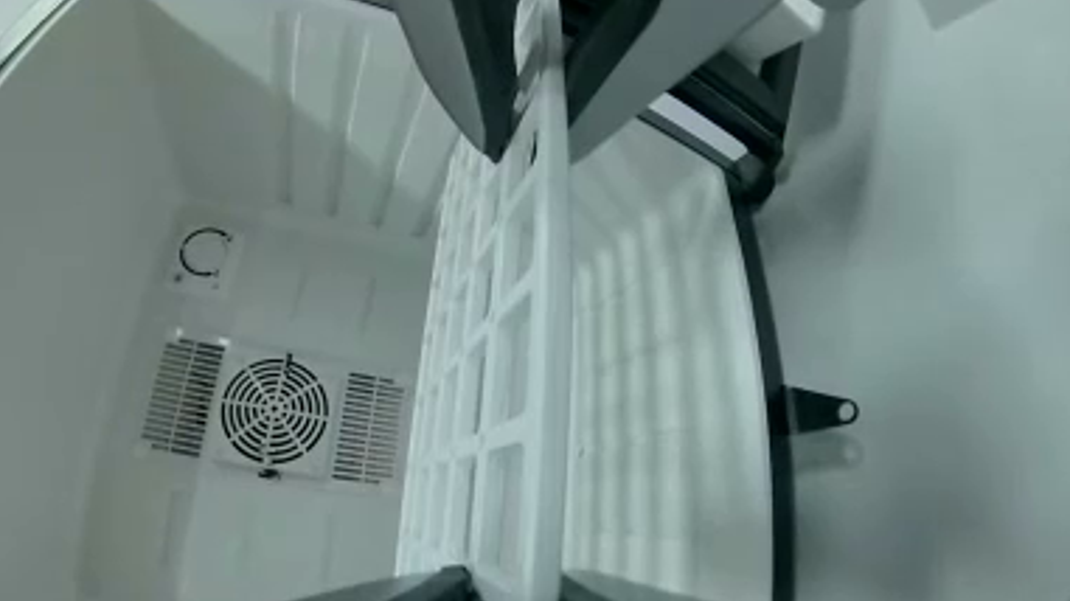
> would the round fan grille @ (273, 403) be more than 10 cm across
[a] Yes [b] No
[b]
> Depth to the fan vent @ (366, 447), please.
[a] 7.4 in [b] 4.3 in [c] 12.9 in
[c]
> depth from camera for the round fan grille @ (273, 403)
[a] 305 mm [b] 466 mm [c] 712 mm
[a]
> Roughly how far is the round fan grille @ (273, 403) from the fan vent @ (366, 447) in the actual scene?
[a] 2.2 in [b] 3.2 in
[b]
